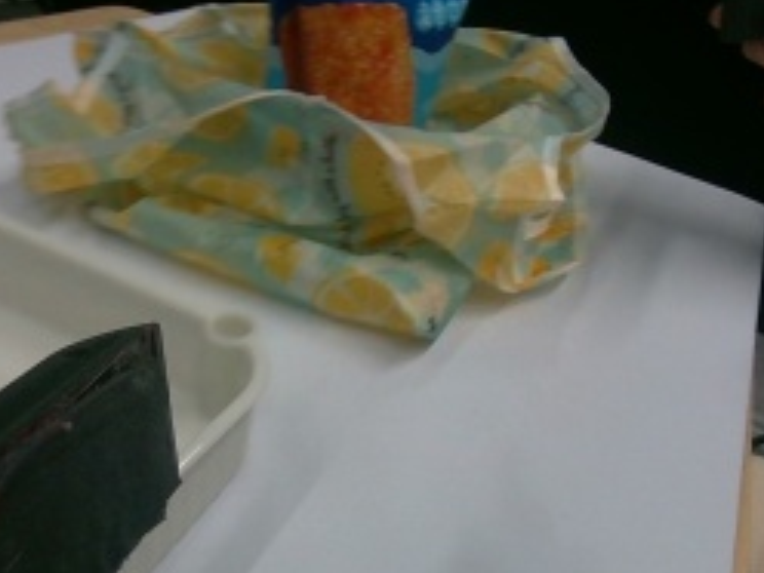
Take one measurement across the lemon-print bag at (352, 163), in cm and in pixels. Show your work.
Real span ≈ 28.1 cm
Edge pixels: (11, 102), (584, 206)
Span in pixels = sqrt((584 - 11)^2 + (206 - 102)^2) = 582 px
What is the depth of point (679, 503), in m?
0.244
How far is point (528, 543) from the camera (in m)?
0.216
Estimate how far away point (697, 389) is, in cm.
30.1
